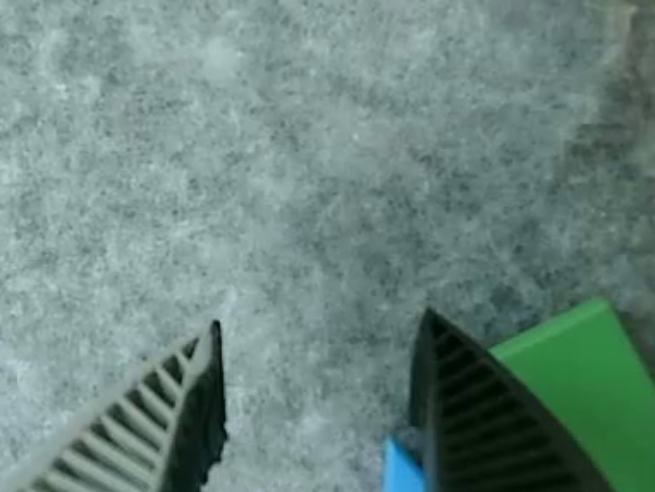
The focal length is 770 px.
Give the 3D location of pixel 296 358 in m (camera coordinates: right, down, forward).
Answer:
(-0.006, 0.021, 0.146)

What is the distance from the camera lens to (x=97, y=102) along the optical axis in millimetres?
154

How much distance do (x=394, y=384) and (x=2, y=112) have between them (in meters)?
0.096

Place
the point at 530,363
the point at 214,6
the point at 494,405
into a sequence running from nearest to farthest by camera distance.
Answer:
1. the point at 494,405
2. the point at 530,363
3. the point at 214,6

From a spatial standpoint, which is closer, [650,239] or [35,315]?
[650,239]

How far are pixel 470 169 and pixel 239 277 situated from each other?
0.048 m

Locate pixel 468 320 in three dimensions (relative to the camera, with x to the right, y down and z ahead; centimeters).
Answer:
(2.5, 1.4, 14.1)

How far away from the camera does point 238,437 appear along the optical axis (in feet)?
0.486

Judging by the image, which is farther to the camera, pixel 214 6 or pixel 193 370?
pixel 214 6

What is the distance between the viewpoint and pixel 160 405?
106mm

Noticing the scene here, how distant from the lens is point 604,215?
5.37 inches

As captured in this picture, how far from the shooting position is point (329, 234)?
0.145 m

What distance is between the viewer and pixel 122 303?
153 mm

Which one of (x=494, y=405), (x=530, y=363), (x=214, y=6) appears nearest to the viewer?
(x=494, y=405)

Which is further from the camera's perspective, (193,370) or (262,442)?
(262,442)

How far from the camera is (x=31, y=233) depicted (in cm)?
15.7

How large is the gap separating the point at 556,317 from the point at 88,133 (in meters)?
0.096

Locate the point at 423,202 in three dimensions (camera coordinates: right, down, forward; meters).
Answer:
(0.018, -0.008, 0.142)

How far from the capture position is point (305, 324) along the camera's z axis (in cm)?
14.6

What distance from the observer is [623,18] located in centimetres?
13.6

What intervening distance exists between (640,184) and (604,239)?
1.1 centimetres

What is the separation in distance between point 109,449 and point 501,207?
0.080 meters

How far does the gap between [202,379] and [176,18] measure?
76 millimetres
